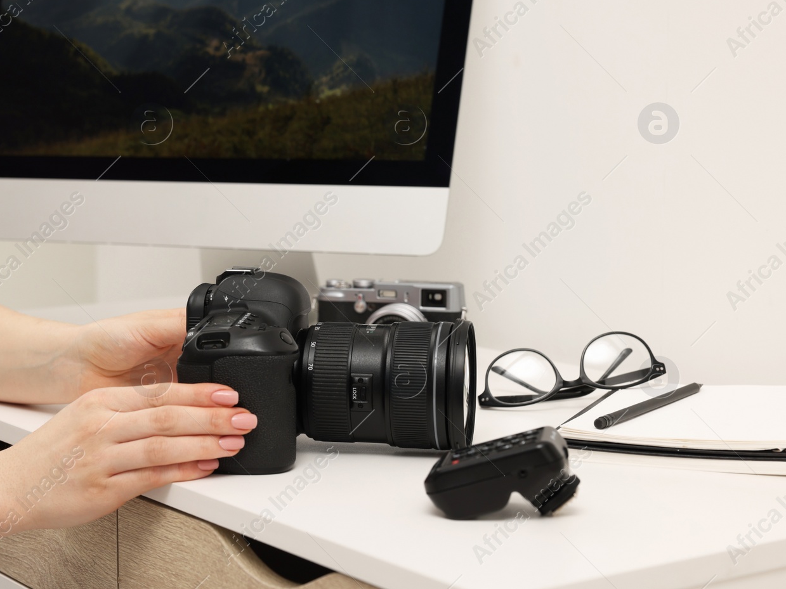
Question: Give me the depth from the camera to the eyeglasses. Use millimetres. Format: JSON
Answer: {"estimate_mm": 1064}

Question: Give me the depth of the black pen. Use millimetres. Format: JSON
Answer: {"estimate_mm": 954}

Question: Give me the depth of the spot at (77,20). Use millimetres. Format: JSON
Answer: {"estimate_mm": 1303}

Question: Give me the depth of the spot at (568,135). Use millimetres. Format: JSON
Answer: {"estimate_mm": 1254}

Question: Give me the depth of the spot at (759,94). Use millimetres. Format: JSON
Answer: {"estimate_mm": 1119}

